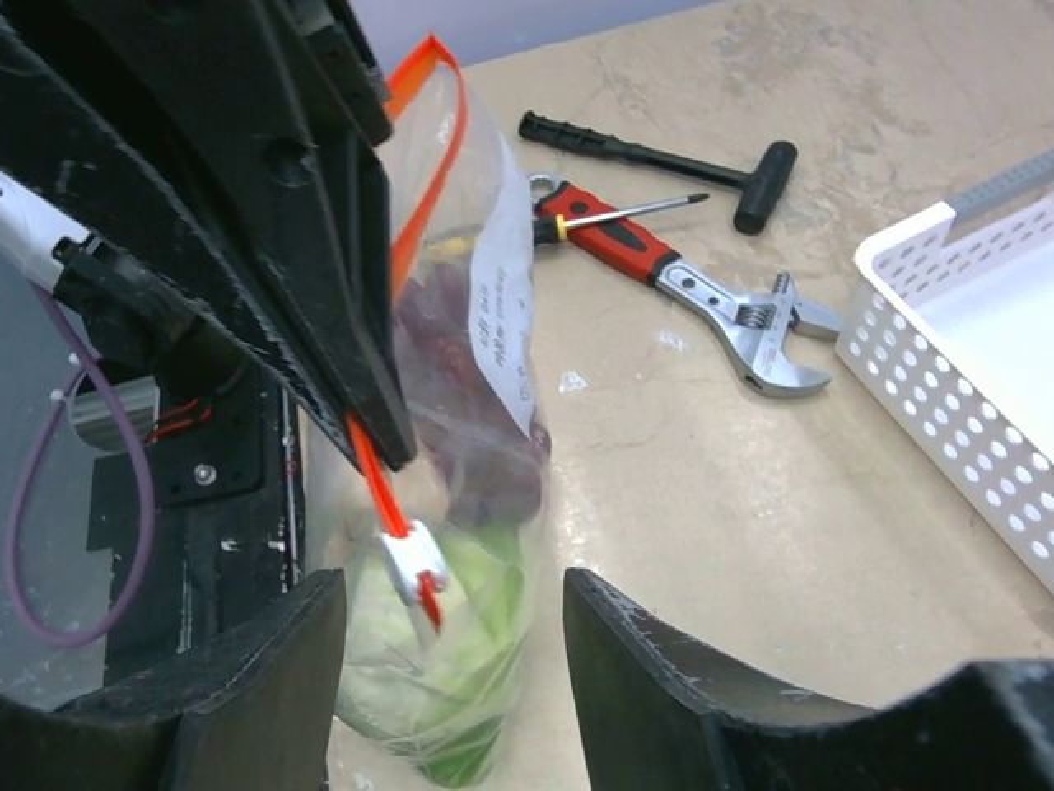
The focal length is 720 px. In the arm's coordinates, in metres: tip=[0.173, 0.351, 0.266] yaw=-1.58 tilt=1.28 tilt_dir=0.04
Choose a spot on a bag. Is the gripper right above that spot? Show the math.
Bag: at (430, 683)
Spot straight below the gripper: (528, 730)
Error right in the picture ≈ -0.027 m
Error up in the picture ≈ 0.003 m
Picture right, in the arm's axes = (cos(yaw), sin(yaw)) = (cos(-1.58), sin(-1.58)) = (-0.009, -1.000)
Picture up, in the arm's axes = (-sin(yaw), cos(yaw)) = (1.000, -0.009)
Move = error right × picture right + error up × picture up = -0.027 × (-0.009, -1.000) + 0.003 × (1.000, -0.009) = (0.003, 0.027) m
Goal = tip + move = (0.173, 0.351) + (0.003, 0.027) = (0.176, 0.378) m
Distance to move = √(0.003² + 0.027²) = 0.027 m
Lined up (within 0.02 m)? 0.027 ≥ 0.02, so no
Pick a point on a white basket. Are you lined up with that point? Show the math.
White basket: at (998, 317)
Spot straight below the gripper: (528, 730)
Error right in the picture ≈ 0.296 m
Error up in the picture ≈ 0.217 m
Picture right, in the arm's axes = (cos(yaw), sin(yaw)) = (cos(-1.58), sin(-1.58)) = (-0.009, -1.000)
Picture up, in the arm's axes = (-sin(yaw), cos(yaw)) = (1.000, -0.009)
Move = error right × picture right + error up × picture up = 0.296 × (-0.009, -1.000) + 0.217 × (1.000, -0.009) = (0.214, -0.298) m
Goal = tip + move = (0.173, 0.351) + (0.214, -0.298) = (0.387, 0.053) m
Distance to move = √(0.214² + (-0.298)²) = 0.367 m
Lined up (within 0.02 m)? 0.367 ≥ 0.02, so no
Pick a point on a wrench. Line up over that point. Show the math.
Wrench: at (751, 317)
Spot straight below the gripper: (528, 730)
Error right in the picture ≈ 0.153 m
Error up in the picture ≈ 0.228 m
Picture right, in the arm's axes = (cos(yaw), sin(yaw)) = (cos(-1.58), sin(-1.58)) = (-0.009, -1.000)
Picture up, in the arm's axes = (-sin(yaw), cos(yaw)) = (1.000, -0.009)
Move = error right × picture right + error up × picture up = 0.153 × (-0.009, -1.000) + 0.228 × (1.000, -0.009) = (0.227, -0.155) m
Goal = tip + move = (0.173, 0.351) + (0.227, -0.155) = (0.400, 0.196) m
Distance to move = √(0.227² + (-0.155)²) = 0.275 m
Lined up before moving (within 0.02 m)? 0.275 ≥ 0.02, so no
